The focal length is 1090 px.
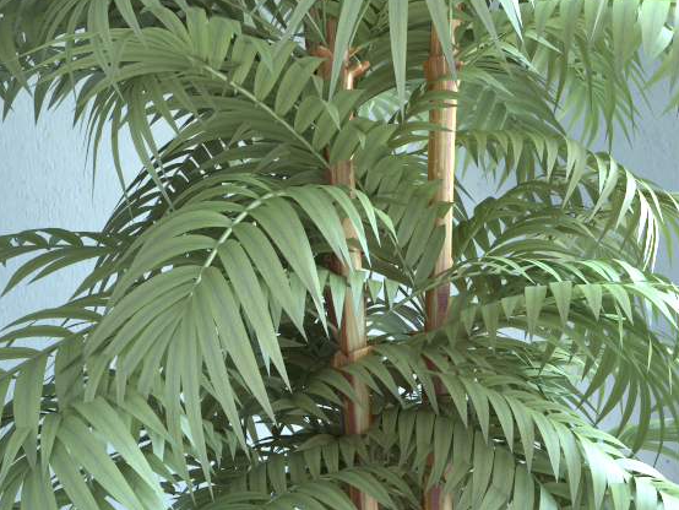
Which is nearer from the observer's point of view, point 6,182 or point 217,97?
point 217,97

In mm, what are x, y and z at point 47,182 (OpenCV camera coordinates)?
(-502, -126, 1923)

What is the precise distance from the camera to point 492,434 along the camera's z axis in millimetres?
873

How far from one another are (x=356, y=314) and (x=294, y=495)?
7.0 inches

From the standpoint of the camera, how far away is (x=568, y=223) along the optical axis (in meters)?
1.08

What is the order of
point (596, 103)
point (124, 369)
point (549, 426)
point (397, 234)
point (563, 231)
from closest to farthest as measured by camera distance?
point (124, 369) → point (549, 426) → point (397, 234) → point (563, 231) → point (596, 103)

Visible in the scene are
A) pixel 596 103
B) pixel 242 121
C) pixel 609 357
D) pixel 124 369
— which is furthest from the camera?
pixel 596 103

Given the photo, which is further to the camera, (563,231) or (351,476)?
(563,231)

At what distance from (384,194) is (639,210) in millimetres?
286

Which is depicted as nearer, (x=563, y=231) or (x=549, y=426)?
(x=549, y=426)

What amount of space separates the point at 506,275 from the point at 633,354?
13 cm

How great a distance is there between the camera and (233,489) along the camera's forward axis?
870 millimetres

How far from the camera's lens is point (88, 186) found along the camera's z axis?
6.42ft

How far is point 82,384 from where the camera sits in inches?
28.6

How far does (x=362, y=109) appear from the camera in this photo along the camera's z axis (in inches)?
56.3

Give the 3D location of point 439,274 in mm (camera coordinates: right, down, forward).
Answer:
(87, 16, 938)

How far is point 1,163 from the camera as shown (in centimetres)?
189

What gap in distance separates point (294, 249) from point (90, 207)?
1291 millimetres

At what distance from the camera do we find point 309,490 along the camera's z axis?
823mm

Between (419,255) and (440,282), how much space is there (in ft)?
0.10

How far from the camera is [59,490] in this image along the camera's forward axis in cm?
74

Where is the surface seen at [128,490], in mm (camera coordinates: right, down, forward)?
(-122, 137, 644)

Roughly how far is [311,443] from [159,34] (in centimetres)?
36
